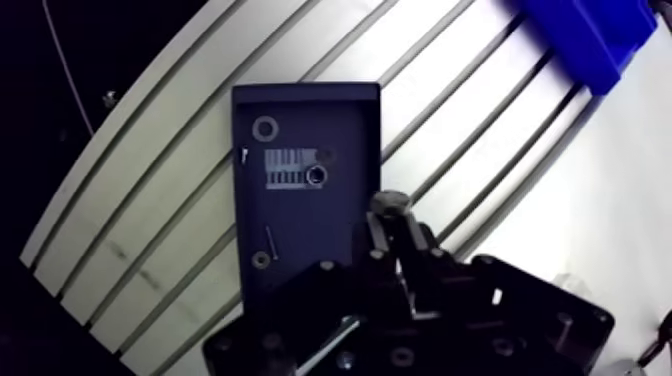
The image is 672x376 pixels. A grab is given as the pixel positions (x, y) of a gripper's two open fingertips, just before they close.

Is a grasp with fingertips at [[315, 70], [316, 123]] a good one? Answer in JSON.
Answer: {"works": true}

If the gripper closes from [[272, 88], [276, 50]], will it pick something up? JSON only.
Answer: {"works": false, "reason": "finger_hits_object"}

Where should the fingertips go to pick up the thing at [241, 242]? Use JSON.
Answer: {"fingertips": [[284, 125], [287, 72]]}

